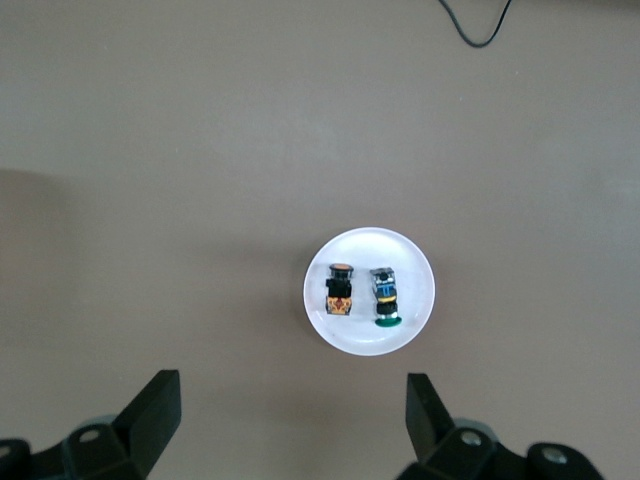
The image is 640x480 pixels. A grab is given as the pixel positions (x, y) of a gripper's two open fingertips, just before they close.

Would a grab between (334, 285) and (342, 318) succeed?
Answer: No

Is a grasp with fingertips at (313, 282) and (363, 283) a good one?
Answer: Yes

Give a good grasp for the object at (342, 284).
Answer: [[319, 286], [357, 288]]

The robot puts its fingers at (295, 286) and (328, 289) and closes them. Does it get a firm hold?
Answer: No

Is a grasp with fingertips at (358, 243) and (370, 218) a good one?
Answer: No

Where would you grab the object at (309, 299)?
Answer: [[404, 305], [432, 324]]

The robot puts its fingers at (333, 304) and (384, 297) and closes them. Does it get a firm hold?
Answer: No

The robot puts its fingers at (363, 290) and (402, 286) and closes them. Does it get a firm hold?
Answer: Yes

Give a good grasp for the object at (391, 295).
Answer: [[367, 297], [400, 293]]

